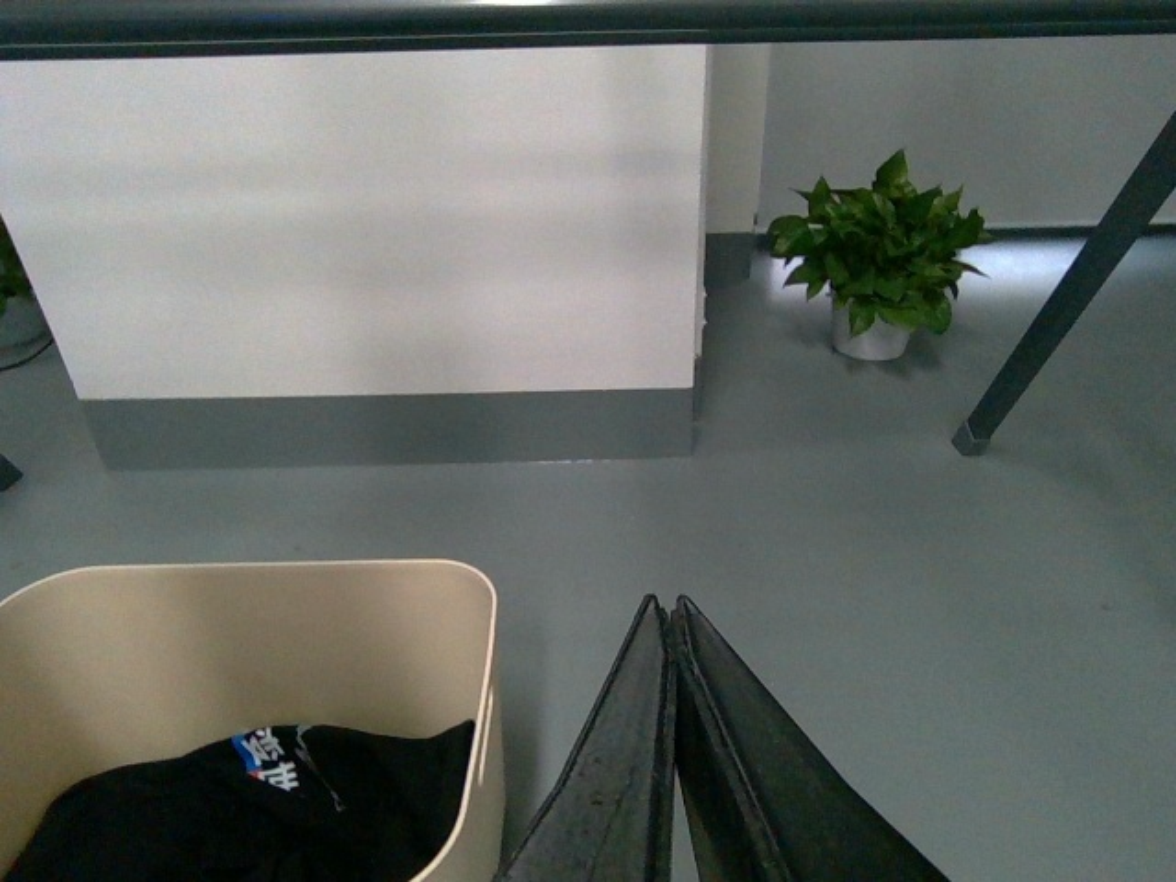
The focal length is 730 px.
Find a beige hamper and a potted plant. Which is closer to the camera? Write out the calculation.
Beige hamper: pixel (129, 662), depth ≈ 58.9 cm
Potted plant: pixel (884, 243), depth ≈ 132.9 cm
Compare the depths: 58.9 < 132.9
Closer to the camera: beige hamper
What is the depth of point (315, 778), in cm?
59.2
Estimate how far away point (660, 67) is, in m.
0.85
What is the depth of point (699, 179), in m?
0.92
